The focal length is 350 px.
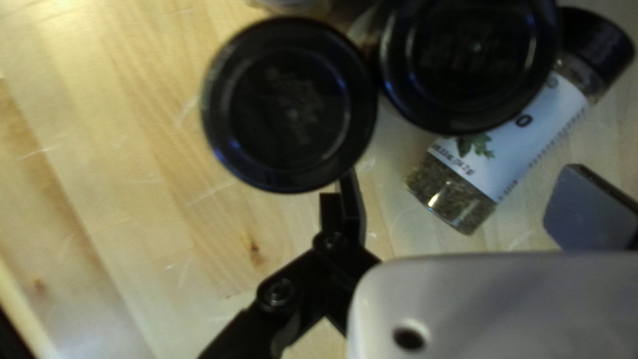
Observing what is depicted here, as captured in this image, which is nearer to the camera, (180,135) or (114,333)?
(180,135)

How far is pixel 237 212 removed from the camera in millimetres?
212

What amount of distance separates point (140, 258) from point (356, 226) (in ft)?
0.52

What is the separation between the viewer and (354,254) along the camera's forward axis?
0.11 metres

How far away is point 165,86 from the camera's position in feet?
0.62

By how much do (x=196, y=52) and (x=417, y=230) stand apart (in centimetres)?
16.4

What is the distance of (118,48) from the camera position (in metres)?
0.18

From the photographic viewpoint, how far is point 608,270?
0.09 m

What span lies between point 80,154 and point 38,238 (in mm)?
62

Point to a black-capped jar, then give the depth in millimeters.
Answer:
(291, 104), 86 millimeters

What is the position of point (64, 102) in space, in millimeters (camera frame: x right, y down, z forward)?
(-138, -42, 188)

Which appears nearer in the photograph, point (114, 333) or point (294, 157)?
point (294, 157)

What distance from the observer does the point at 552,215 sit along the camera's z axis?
158mm

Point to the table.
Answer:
[148,219]

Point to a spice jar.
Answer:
(499, 154)

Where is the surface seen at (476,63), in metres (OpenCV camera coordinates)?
(0.038, -0.028, 0.087)

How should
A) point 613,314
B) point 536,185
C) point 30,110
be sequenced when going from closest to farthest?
point 613,314 < point 30,110 < point 536,185

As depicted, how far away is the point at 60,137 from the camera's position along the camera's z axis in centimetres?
19.3

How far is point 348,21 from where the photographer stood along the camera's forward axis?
184 mm

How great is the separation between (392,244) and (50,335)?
22.9 cm
